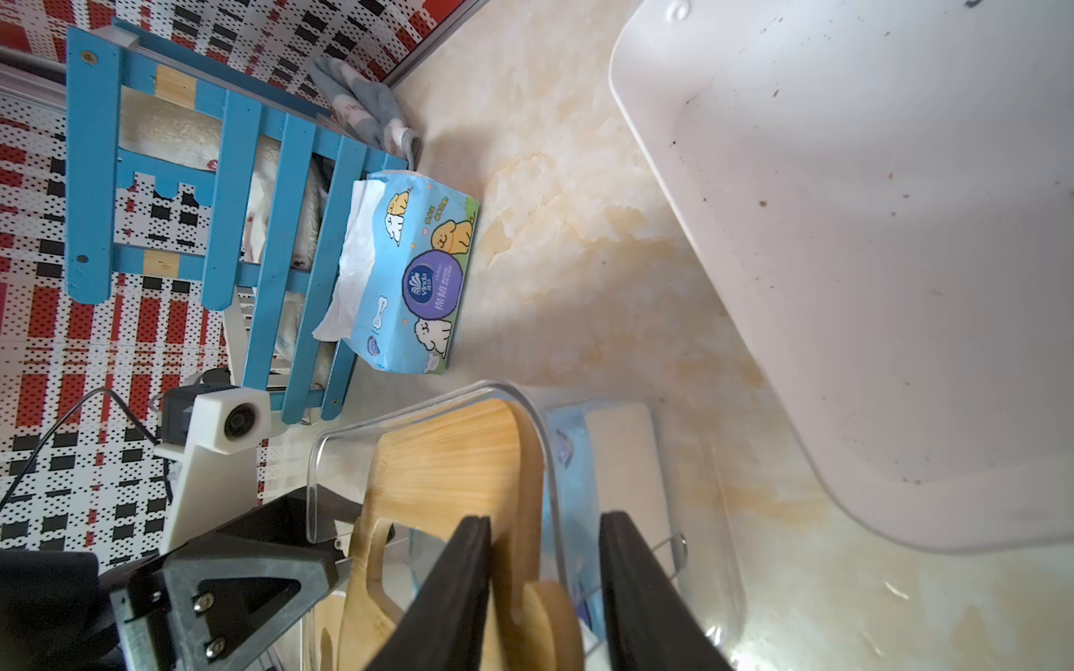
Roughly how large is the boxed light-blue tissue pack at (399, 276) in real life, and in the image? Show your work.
Physical size ≈ 13.5 cm
Endpoints: (375, 367), (427, 176)
Size in pixels = √((427 − 375)² + (367 − 176)²) = 198 px
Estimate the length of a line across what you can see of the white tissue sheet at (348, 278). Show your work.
Physical size ≈ 12.7 cm
Endpoints: (331, 341), (375, 180)
Size in pixels = √((375 − 331)² + (341 − 180)²) = 167 px
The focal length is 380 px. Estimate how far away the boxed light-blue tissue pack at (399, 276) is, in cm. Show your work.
Depth = focal length × physical size ÷ size in pixels = 380 × 13.5 ÷ 198 = 25.9 cm
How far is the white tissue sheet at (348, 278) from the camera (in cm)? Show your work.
Depth = focal length × physical size ÷ size in pixels = 380 × 12.7 ÷ 167 = 28.9 cm
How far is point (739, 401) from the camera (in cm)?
16.3
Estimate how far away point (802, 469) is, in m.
0.15
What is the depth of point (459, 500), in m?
0.11
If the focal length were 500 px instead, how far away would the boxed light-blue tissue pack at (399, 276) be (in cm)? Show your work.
Depth = focal length × physical size ÷ size in pixels = 500 × 13.5 ÷ 198 = 34.1 cm
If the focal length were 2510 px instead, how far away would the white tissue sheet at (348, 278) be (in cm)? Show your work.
Depth = focal length × physical size ÷ size in pixels = 2510 × 12.7 ÷ 167 = 190.9 cm
